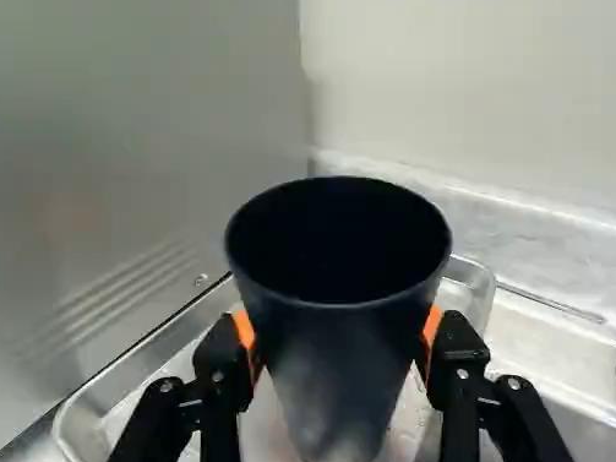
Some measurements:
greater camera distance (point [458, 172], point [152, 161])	point [458, 172]
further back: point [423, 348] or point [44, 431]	point [44, 431]
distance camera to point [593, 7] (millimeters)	203
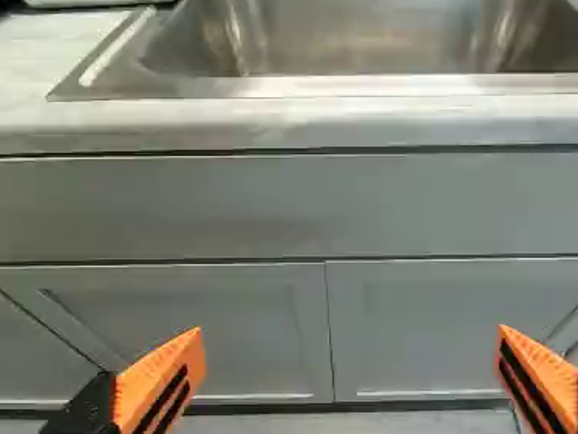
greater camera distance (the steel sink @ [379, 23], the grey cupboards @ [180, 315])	steel sink
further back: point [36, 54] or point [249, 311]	point [249, 311]
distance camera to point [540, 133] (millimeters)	309
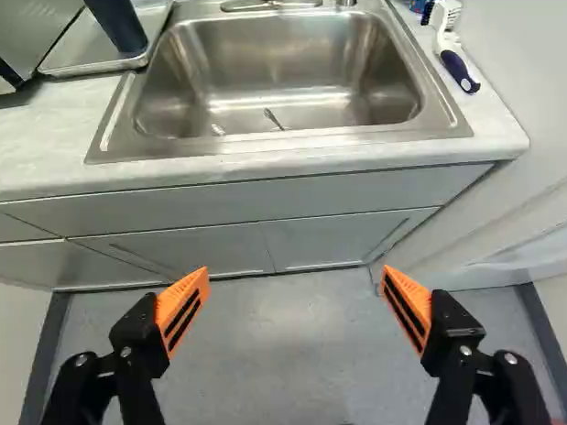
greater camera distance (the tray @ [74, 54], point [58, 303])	point [58, 303]
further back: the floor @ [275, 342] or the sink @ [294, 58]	floor
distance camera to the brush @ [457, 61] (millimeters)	401
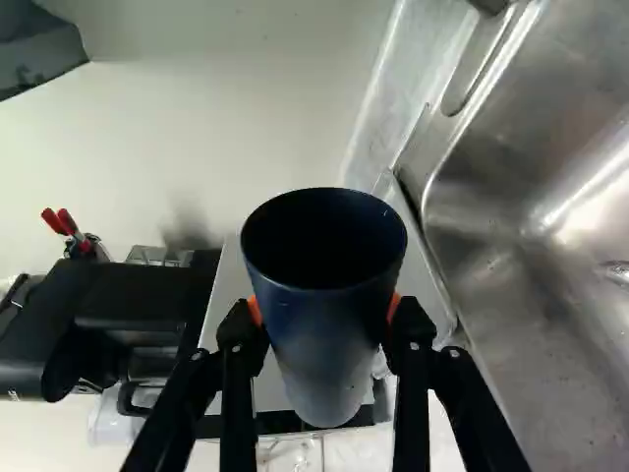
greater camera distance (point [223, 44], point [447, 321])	point [223, 44]
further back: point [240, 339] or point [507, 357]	point [507, 357]
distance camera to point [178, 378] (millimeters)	108
